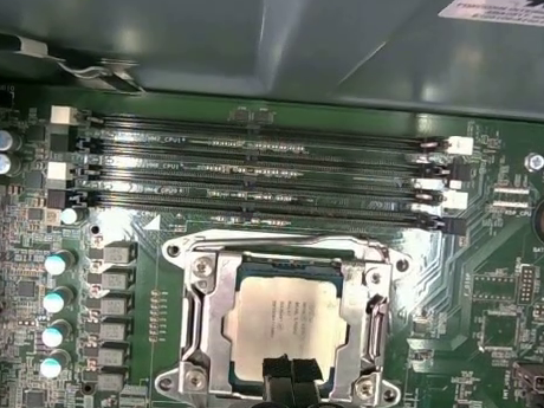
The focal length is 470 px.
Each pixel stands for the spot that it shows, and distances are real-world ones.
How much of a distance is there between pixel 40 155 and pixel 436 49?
154mm

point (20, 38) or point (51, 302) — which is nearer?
point (20, 38)

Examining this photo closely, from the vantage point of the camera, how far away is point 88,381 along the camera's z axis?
0.194 m

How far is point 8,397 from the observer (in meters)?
0.192

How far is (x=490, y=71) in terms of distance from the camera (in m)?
0.129

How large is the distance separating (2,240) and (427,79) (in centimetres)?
17.2

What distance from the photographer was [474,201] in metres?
0.198

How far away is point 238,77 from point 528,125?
0.124m

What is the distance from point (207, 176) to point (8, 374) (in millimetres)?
117

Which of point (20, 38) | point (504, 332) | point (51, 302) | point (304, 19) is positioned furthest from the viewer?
point (504, 332)

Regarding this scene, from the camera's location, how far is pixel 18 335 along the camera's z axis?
7.51 inches

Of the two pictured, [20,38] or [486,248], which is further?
[486,248]

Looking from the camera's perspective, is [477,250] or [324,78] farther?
[477,250]

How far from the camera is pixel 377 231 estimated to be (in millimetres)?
195

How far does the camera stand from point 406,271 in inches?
7.79

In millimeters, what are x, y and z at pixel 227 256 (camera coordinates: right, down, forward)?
(-18, 21, 187)

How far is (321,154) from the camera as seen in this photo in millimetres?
191

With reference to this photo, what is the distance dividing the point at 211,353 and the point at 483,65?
0.466 feet

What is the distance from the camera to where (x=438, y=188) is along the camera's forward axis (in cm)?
18.6

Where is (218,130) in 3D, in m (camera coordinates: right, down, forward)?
(-0.022, -0.030, 0.188)

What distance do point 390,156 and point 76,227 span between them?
5.19 inches

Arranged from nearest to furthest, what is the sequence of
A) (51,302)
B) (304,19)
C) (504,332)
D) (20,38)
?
(304,19), (20,38), (51,302), (504,332)

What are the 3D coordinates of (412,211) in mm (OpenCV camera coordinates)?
(58, 3, 194)
